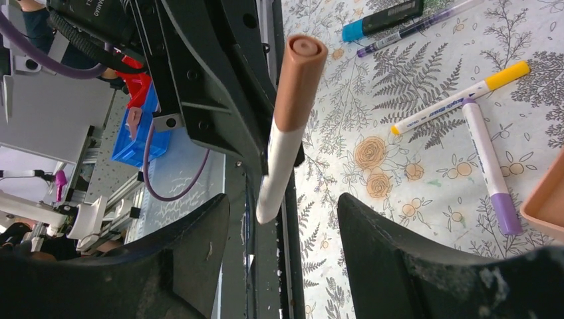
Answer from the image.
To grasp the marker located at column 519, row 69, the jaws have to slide right.
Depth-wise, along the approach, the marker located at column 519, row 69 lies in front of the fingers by 13 centimeters.
